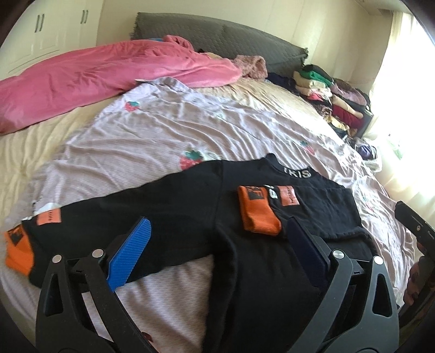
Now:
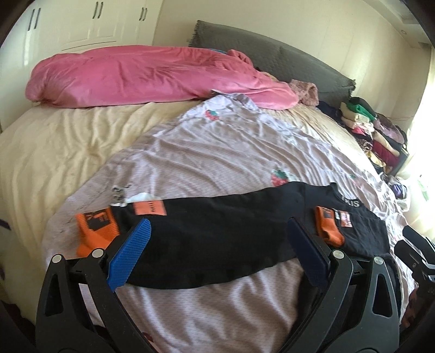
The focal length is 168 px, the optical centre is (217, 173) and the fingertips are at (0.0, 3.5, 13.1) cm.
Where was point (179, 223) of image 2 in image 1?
[71, 228]
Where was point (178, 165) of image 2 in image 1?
[80, 168]
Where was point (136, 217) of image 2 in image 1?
[37, 227]
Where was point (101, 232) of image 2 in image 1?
[20, 246]
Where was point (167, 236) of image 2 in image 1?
[60, 243]
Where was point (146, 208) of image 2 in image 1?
[45, 218]
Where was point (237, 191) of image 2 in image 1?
[134, 184]
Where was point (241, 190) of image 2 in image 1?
[139, 182]
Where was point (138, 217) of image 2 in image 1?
[38, 228]
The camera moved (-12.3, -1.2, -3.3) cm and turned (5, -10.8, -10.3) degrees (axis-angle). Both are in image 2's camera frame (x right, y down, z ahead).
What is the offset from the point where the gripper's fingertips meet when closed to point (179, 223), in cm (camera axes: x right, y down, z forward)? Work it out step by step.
In image 1: (71, 228)
Lens distortion: too large to triangulate
Depth ≈ 20.7 cm
Right of the camera ≈ -5.0 cm
Down from the camera ≈ 6.5 cm
From the fingertips = (right, down, depth) − fingertips = (-5.0, 6.5, 20.7) − (0.0, 3.5, 13.1) = (-5.0, 3.0, 7.6) cm
Between the fingers? no
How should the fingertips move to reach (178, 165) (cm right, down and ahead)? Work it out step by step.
In image 1: (80, 168)
Lens distortion: too large to triangulate
Depth ≈ 30.1 cm
Right of the camera = (x − centre x) × depth / focal length = (178 − 217) × 30.1 / 168 = -7.0 cm
Down from the camera = (y − centre y) × depth / focal length = (165 − 173) × 30.1 / 168 = -1.4 cm
From the fingertips = (right, down, depth) − fingertips = (-7.0, -1.4, 30.1) − (0.0, 3.5, 13.1) = (-7.0, -4.9, 17.0) cm
Between the fingers? no
